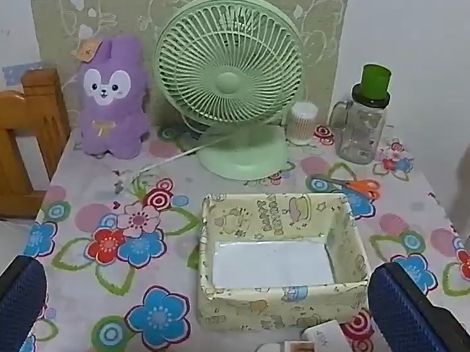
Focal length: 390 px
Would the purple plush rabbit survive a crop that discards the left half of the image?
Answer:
No.
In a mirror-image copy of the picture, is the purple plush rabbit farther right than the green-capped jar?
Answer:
Yes.
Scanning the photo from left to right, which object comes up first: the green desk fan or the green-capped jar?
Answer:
The green desk fan.
